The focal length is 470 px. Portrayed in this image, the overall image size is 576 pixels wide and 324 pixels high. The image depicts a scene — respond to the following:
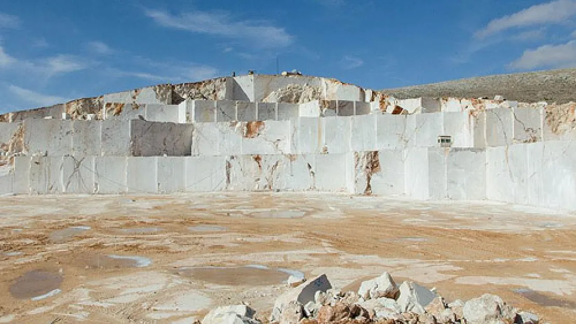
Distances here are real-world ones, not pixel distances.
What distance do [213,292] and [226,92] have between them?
20.1 m

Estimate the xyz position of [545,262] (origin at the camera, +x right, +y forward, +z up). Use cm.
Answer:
(251, 460, -98)

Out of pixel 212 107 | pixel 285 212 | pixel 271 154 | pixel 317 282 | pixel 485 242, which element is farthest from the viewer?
pixel 212 107

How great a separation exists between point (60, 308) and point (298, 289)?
1.67 meters

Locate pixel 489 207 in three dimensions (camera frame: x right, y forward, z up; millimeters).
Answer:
(4203, 9859, -944)

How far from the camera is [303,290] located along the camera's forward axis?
286cm

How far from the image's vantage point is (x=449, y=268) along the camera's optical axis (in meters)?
4.36

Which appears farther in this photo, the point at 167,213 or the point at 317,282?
the point at 167,213

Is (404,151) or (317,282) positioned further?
(404,151)

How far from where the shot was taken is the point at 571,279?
3914mm

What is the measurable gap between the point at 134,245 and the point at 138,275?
1591 mm

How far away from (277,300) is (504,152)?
364 inches

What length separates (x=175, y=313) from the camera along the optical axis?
3096mm

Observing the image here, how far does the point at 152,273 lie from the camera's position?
418 cm

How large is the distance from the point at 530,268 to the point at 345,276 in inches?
68.8

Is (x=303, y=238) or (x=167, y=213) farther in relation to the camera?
(x=167, y=213)

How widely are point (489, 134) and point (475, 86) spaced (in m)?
44.4

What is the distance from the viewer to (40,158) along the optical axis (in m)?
15.0

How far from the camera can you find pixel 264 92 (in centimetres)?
2331

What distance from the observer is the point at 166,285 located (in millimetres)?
3762

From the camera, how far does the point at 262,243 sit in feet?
18.7

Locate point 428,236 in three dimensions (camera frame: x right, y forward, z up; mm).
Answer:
(1844, 6195, -982)

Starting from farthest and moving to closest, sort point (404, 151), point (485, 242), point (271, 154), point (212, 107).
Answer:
point (212, 107) > point (271, 154) > point (404, 151) > point (485, 242)
